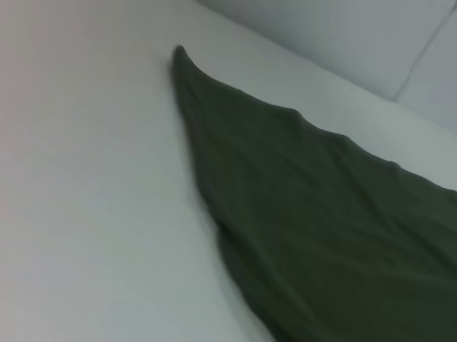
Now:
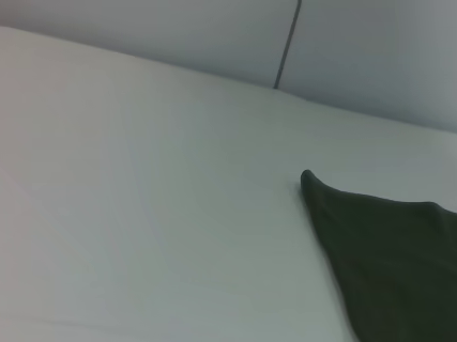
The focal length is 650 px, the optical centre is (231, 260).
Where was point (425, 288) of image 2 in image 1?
[273, 171]
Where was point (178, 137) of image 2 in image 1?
out of view
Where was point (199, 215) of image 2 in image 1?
[61, 54]
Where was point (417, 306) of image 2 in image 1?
[262, 182]
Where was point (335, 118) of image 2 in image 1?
[221, 25]
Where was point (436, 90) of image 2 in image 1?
[321, 24]
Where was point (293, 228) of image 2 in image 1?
[158, 93]
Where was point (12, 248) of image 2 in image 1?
out of view
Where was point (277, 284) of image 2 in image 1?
[130, 130]
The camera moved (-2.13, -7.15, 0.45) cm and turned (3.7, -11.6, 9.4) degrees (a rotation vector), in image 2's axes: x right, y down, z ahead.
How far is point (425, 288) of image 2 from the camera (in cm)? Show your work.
Match in image 1: (273, 171)
Lens distortion: small
With the camera's turn undone = (273, 171) rotated by (-3.7, 11.6, -9.4) degrees = (395, 194)
Shift in y = 194 - 288 = -94 px
Pixels from centre = 194 - 260 = -66 px
Depth = (focal length * move down - pixels from centre * move ahead) / shift = (650 * (-7.15) - (-66) * 0.45) / (-94) = (-4647.5 - (-29.7)) / (-94) = -4617.8 / (-94) = 49.1 cm
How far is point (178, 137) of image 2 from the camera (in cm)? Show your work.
Match in image 1: out of view, so can't triangulate
Estimated depth ≈ 65.3 cm
